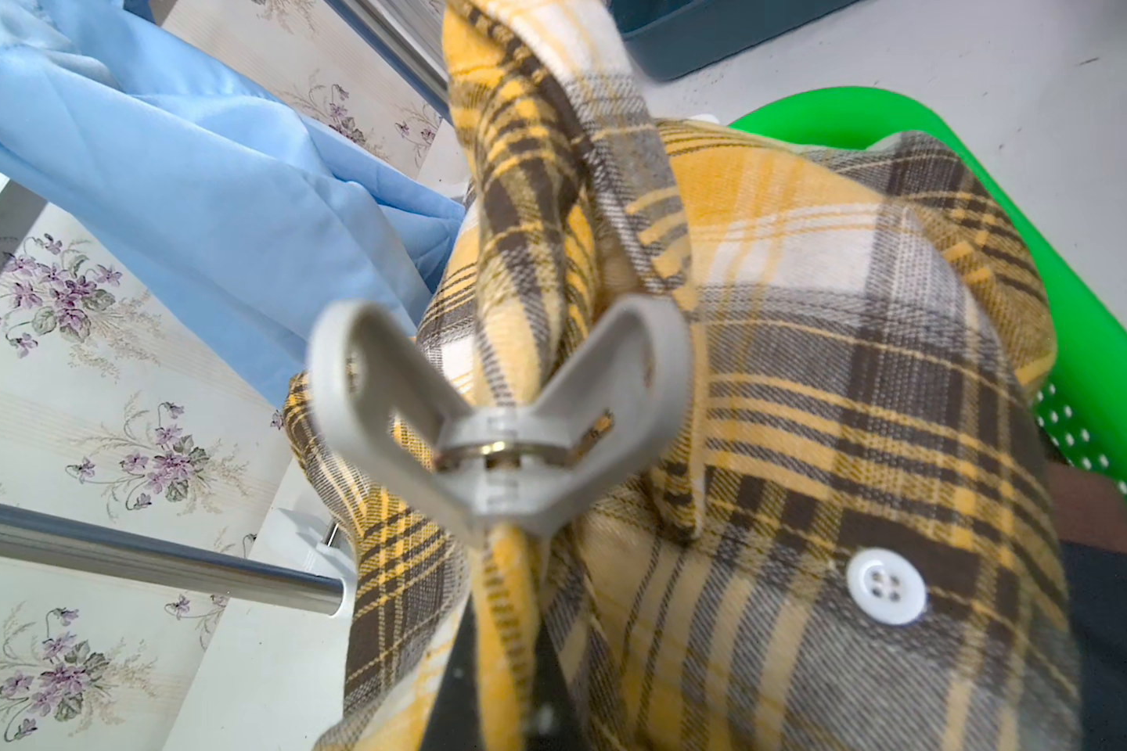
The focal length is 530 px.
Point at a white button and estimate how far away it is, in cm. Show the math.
Position in the image: (887, 587)
Opposite edges: (863, 609), (910, 562)
Size in pixels = √((910 - 863)² + (609 - 562)²) = 66 px
Real size ≈ 1.3 cm
Depth = focal length · real size / size in pixels = 530 · 1.3 / 66 = 10.4 cm
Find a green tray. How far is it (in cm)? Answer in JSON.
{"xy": [1117, 418], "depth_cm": 14.3}
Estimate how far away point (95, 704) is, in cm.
55.2
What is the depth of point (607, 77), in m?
0.097
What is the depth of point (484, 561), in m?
0.074
